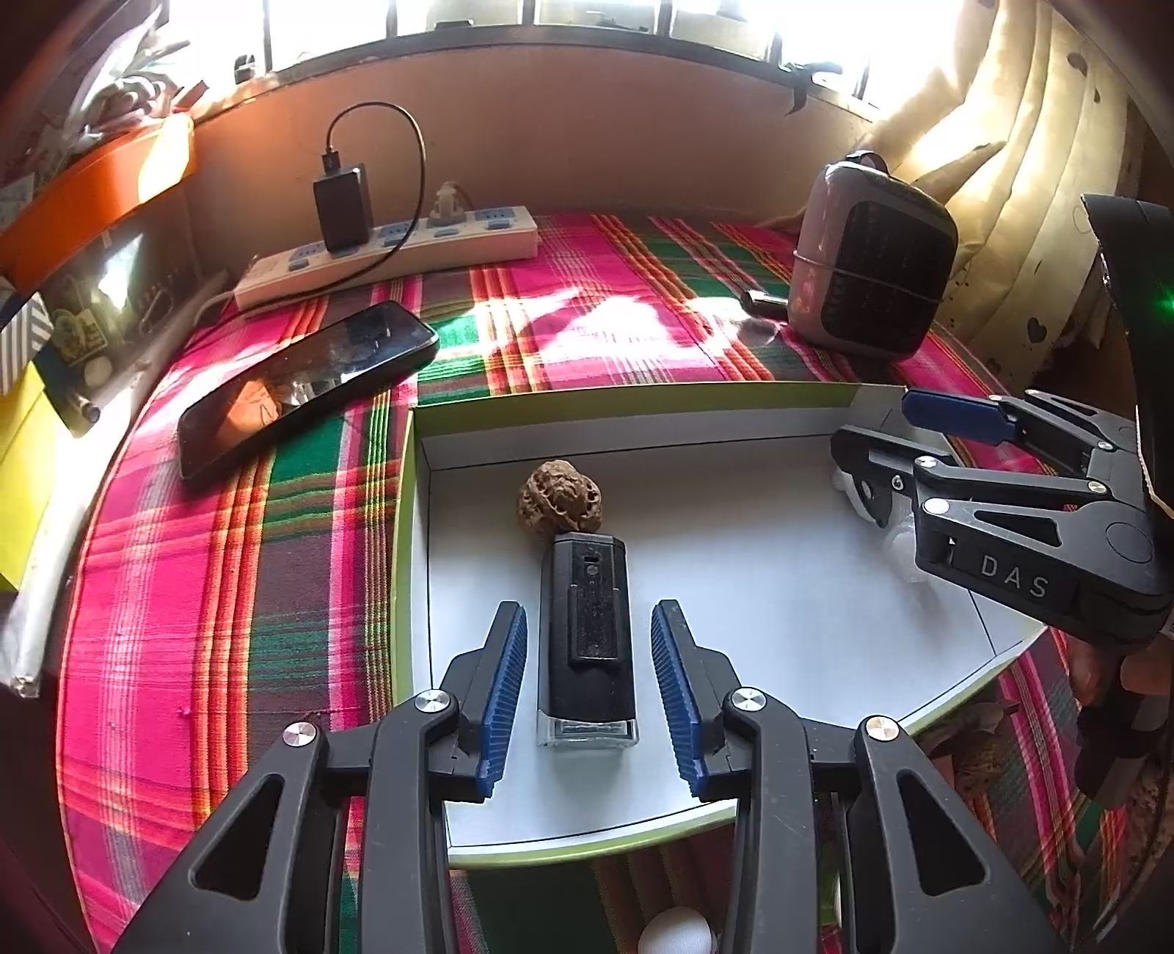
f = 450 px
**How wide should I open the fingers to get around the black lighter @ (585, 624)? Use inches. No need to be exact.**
Best guess: 1 inch.

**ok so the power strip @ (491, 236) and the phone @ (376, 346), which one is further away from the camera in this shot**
The power strip is further away.

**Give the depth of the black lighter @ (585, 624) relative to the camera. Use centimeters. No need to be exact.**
Approximately 12 centimeters.

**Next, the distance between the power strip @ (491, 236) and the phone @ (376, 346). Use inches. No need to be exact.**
My estimate is 6 inches.

